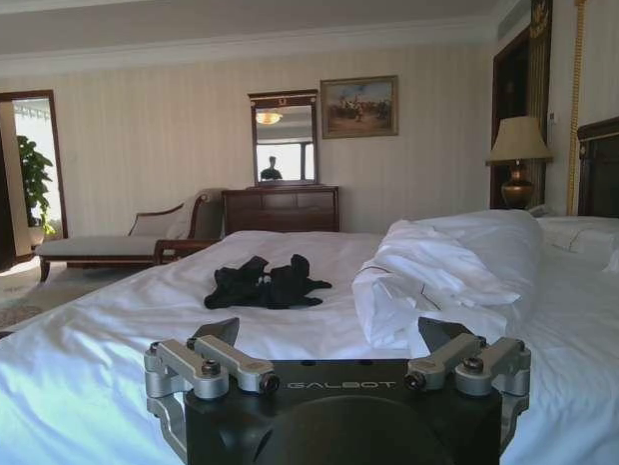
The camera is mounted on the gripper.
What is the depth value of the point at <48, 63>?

It's 4302 mm away.

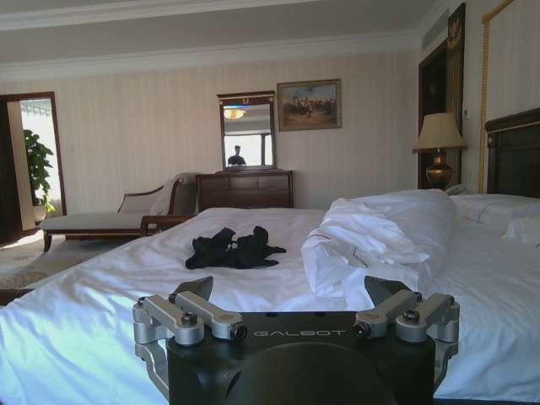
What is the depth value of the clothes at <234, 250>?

It's 1105 mm away.

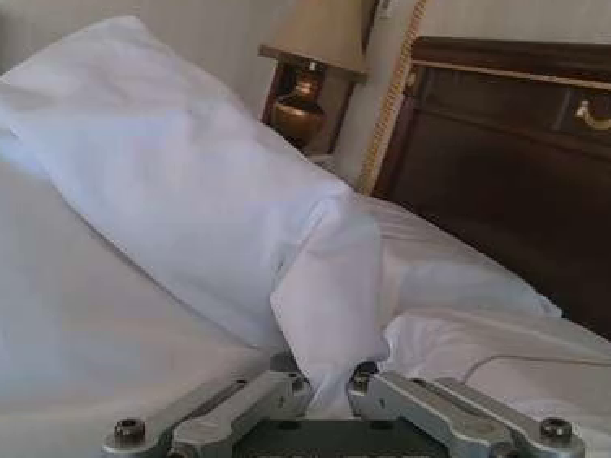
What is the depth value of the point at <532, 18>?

It's 1591 mm away.

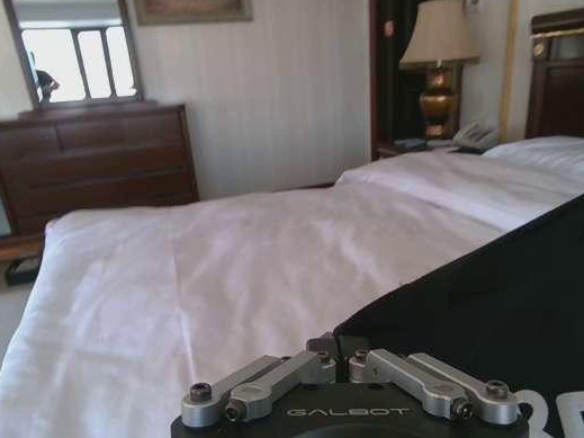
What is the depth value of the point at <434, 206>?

It's 1283 mm away.

